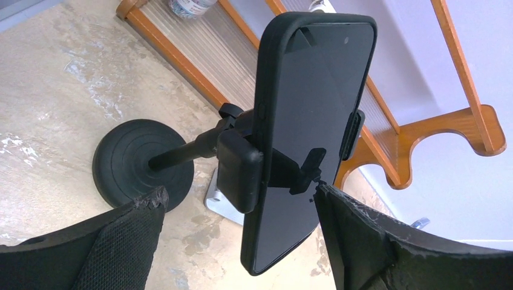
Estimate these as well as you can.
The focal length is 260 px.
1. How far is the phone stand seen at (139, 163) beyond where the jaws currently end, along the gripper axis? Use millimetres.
93mm
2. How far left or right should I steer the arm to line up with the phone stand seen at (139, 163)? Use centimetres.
left: 12.2cm
